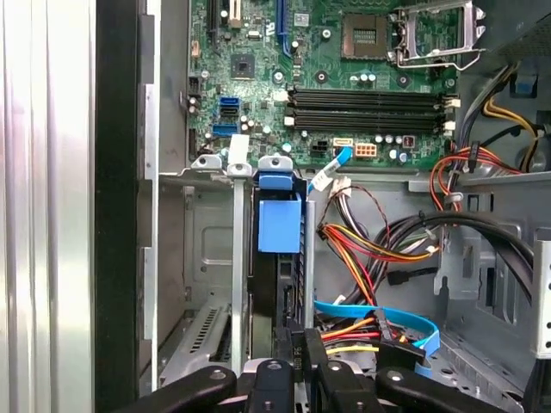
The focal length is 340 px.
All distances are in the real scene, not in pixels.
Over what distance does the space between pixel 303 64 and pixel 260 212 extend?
0.641ft

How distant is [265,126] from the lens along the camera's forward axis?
30.3 centimetres

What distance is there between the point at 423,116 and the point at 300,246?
0.20 metres

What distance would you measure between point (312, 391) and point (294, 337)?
0.112ft

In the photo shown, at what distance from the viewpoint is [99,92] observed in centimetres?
15.2

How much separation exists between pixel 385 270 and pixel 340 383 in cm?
18.8

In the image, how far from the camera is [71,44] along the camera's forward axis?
1.044ft

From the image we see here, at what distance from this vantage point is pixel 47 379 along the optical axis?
1.089 feet

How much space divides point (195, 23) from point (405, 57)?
192 mm

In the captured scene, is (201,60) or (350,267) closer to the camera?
(350,267)

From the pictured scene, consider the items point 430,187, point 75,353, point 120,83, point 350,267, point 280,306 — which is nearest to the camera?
point 120,83

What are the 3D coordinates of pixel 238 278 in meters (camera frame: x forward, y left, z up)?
(0.175, 0.019, -0.035)

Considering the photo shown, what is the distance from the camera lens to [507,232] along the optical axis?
0.740 feet

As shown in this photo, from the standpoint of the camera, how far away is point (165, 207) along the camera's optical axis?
0.839ft

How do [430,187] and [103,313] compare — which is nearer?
[103,313]

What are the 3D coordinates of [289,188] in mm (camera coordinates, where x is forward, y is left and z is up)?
(168, -7, 11)

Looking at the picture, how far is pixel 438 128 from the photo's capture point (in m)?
0.31

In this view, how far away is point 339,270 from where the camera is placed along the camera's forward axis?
0.33 m

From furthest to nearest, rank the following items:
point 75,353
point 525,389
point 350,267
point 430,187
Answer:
point 75,353
point 430,187
point 350,267
point 525,389

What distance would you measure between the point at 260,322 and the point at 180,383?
82mm

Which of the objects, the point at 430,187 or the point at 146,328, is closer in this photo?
the point at 146,328

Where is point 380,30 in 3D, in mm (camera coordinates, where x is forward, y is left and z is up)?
(307, -95, 164)

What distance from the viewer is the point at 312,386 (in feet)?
0.36
